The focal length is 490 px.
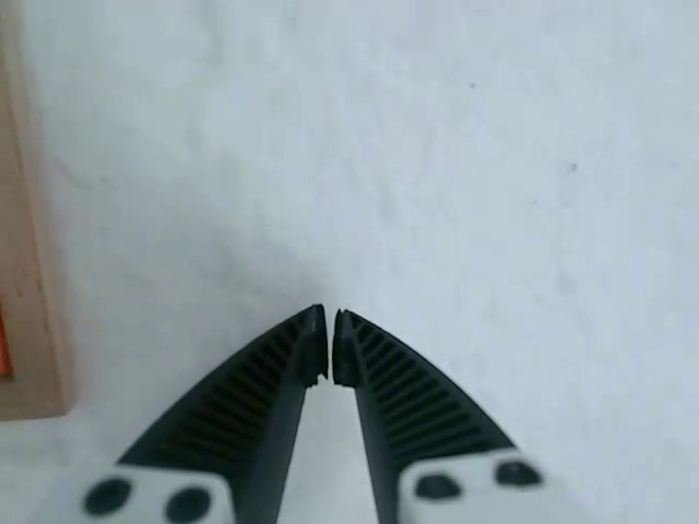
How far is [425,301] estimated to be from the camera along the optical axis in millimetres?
128

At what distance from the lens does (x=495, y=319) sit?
13.1 centimetres

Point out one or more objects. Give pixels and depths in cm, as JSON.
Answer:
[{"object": "tray", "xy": [26, 273], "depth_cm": 10.9}]

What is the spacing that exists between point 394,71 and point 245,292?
6.5 cm

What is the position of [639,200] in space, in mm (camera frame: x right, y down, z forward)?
(73, -16, 130)

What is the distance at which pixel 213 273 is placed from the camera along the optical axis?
12.2 centimetres

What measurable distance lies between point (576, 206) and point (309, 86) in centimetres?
7.4

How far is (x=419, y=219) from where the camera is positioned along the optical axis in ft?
0.410

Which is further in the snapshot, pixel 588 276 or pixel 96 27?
pixel 588 276

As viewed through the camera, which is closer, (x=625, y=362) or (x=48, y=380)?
(x=48, y=380)

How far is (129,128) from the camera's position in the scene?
11.5 cm

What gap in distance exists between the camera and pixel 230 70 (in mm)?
115

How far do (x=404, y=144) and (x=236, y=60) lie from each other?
0.145 ft

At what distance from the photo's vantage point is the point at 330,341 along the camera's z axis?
0.413 feet

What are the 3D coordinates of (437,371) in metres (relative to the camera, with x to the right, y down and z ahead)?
(0.016, 0.023, 0.103)

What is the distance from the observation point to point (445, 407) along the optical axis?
0.093 meters

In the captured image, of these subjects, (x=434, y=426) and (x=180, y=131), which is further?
(x=180, y=131)
